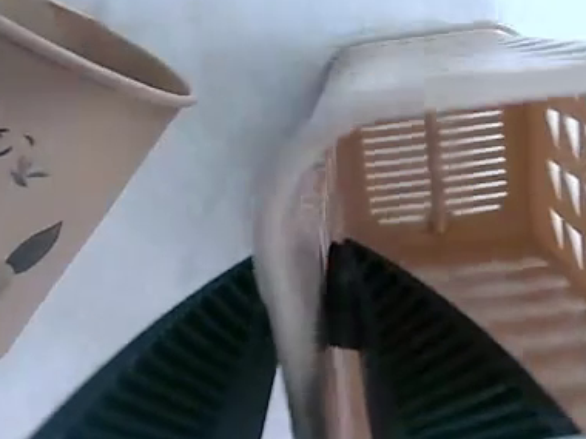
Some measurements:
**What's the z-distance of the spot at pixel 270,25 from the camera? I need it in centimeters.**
The spot at pixel 270,25 sits about 22.6 centimetres away.

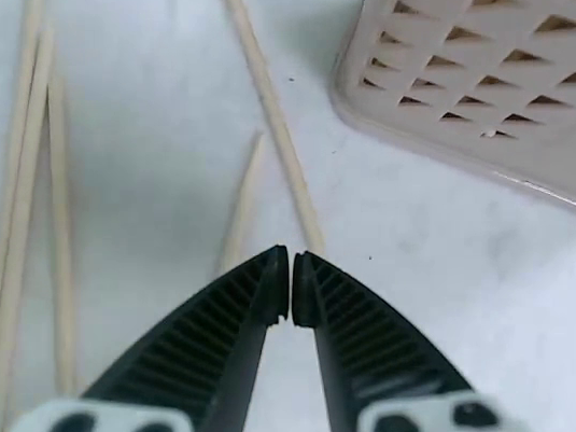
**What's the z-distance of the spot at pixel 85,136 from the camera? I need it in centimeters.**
The spot at pixel 85,136 sits about 20.3 centimetres away.

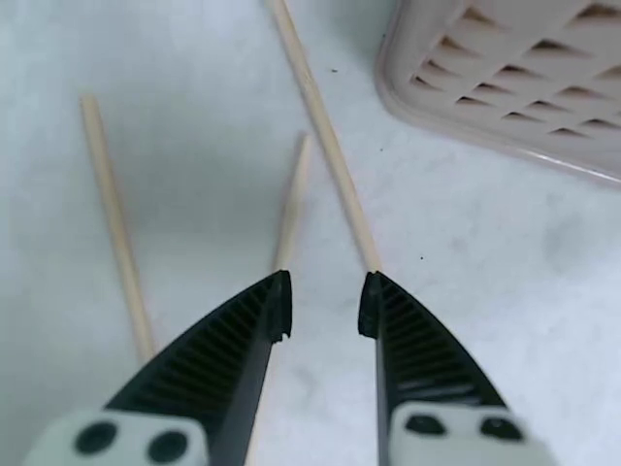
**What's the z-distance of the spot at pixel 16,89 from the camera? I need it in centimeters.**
The spot at pixel 16,89 sits about 17.5 centimetres away.

